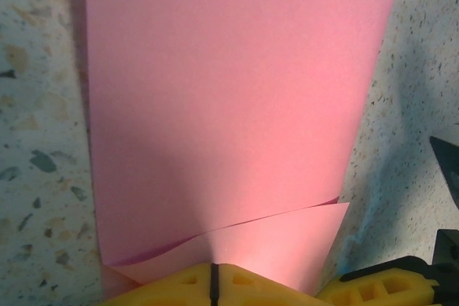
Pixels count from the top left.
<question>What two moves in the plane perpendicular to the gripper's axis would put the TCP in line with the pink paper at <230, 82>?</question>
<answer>You'd move 4 mm right and 57 mm up.</answer>
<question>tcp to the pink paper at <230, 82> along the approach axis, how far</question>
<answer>1 centimetre.</answer>
